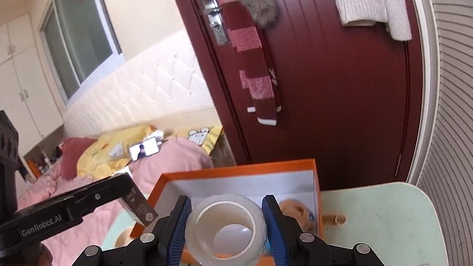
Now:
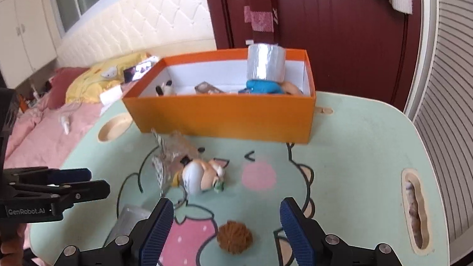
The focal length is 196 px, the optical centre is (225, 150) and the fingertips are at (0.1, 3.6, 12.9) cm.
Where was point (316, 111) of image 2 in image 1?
[328, 223]
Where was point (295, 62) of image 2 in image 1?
[303, 172]
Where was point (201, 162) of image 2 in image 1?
out of view
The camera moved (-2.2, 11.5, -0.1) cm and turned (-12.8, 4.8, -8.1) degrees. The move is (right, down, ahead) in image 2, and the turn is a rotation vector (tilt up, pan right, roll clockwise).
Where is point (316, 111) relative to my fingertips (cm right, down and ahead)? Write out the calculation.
Match in image 1: (328, 223)
Lens distortion: too large to triangulate
Depth by eye ≈ 24.9 cm
Right of the camera ≈ 12.7 cm
Down from the camera ≈ -5.5 cm
From the fingertips = (right, down, depth) - fingertips = (12.7, -5.5, 24.9) - (0.1, 3.6, 12.9) = (12.6, -9.1, 12.0) cm
Between the fingers? no
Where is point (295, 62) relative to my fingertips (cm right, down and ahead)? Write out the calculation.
Match in image 1: (303, 172)
Lens distortion: too large to triangulate
Depth by eye ≈ 25.3 cm
Right of the camera ≈ 10.2 cm
Down from the camera ≈ -13.0 cm
From the fingertips = (right, down, depth) - fingertips = (10.2, -13.0, 25.3) - (0.1, 3.6, 12.9) = (10.1, -16.6, 12.4) cm
Between the fingers? no
